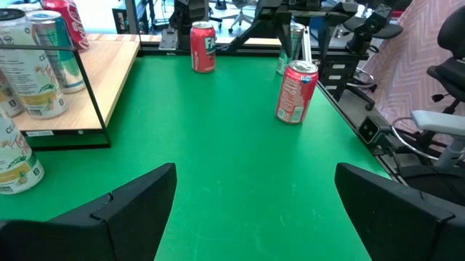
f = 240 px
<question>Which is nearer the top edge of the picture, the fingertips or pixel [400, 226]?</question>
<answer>the fingertips</answer>
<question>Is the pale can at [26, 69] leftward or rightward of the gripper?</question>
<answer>left</answer>
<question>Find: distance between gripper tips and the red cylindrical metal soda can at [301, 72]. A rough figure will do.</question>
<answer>about 372 mm</answer>
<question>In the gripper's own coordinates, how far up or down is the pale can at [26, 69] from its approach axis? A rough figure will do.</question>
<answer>27 mm up</answer>
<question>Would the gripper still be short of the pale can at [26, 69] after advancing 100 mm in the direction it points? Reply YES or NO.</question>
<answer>YES</answer>
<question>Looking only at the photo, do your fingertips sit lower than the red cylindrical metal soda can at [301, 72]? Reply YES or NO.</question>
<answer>YES</answer>
